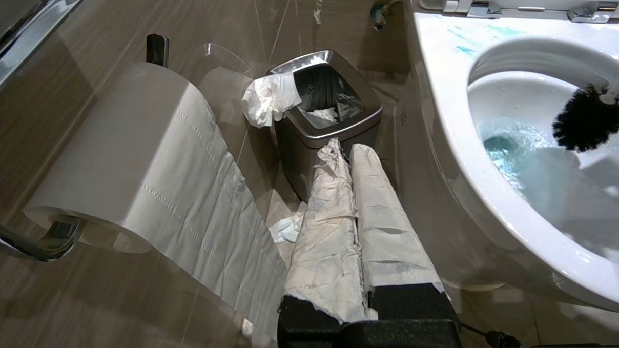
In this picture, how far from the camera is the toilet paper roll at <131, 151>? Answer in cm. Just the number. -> 18.5
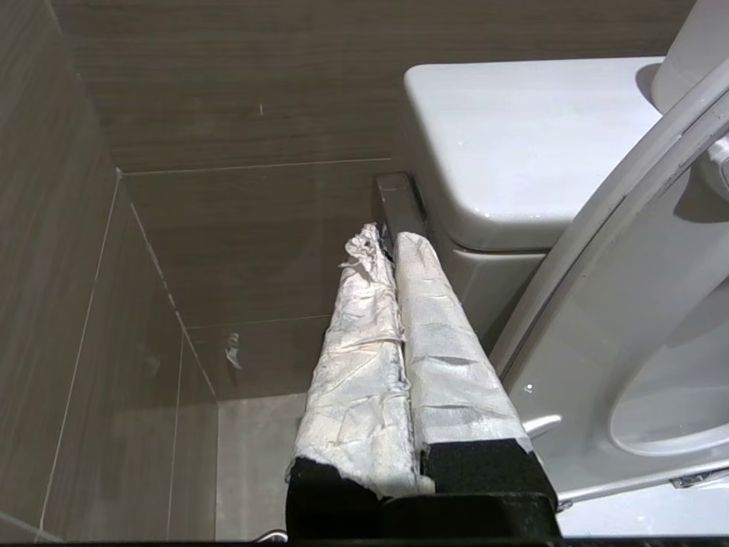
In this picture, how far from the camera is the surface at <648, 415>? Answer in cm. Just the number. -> 45.0
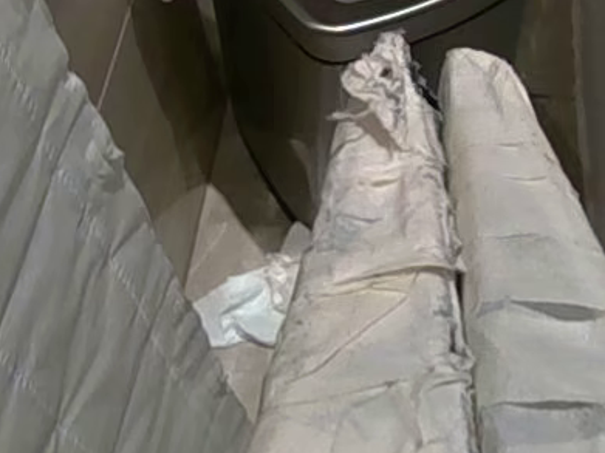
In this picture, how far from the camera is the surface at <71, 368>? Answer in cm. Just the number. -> 30.2
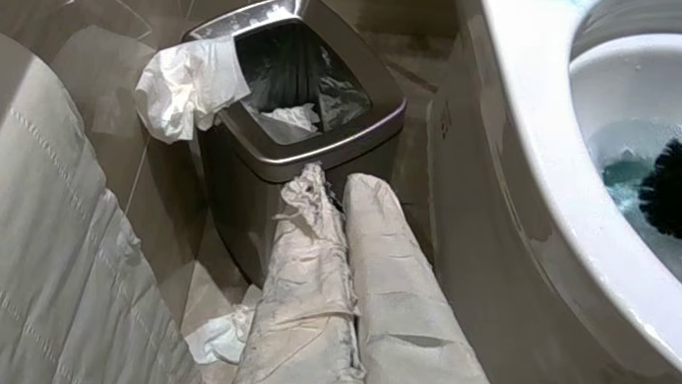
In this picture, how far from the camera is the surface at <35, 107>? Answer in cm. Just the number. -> 21.0
